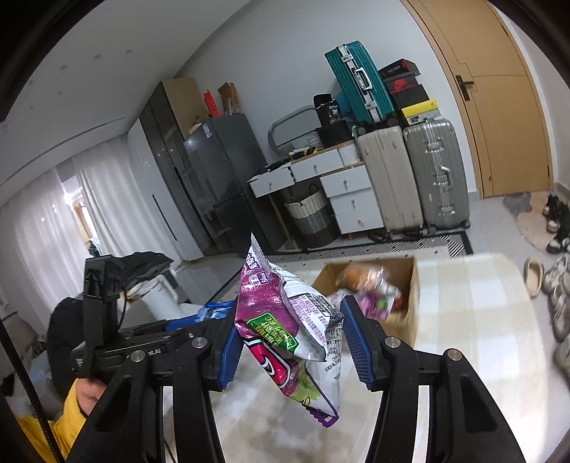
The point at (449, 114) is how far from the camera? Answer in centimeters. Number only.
135
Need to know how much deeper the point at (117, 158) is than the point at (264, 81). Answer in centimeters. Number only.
72
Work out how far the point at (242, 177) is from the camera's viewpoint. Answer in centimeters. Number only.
213
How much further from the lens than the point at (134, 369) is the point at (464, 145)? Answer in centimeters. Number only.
138
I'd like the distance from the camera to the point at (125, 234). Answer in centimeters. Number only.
282
